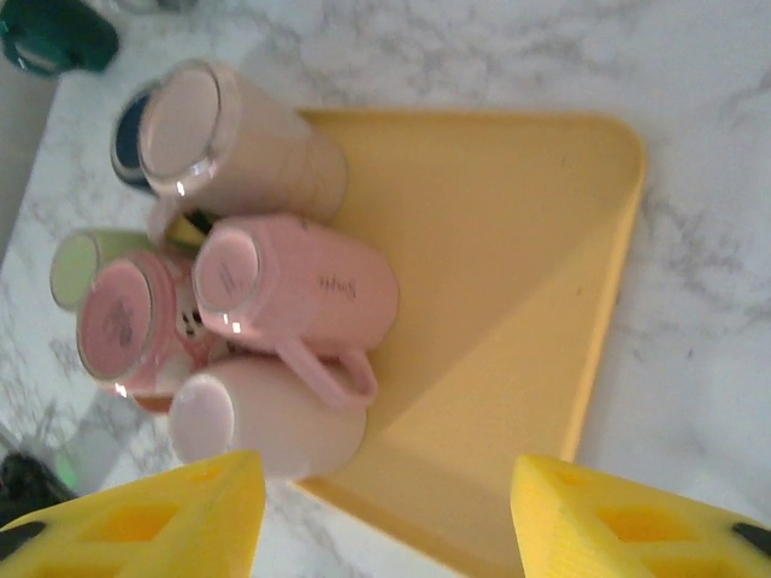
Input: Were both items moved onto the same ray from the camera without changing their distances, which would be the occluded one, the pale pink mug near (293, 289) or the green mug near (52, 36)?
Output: The green mug
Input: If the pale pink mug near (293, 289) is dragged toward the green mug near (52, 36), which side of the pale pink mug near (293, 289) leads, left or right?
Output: Left
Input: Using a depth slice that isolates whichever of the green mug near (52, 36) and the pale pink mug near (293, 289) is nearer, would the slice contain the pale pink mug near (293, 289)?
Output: Yes
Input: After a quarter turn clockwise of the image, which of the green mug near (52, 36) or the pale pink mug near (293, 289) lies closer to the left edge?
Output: The pale pink mug
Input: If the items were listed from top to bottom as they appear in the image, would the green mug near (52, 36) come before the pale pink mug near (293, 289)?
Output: Yes
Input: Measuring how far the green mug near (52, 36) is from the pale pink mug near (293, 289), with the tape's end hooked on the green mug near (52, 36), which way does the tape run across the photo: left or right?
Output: Right
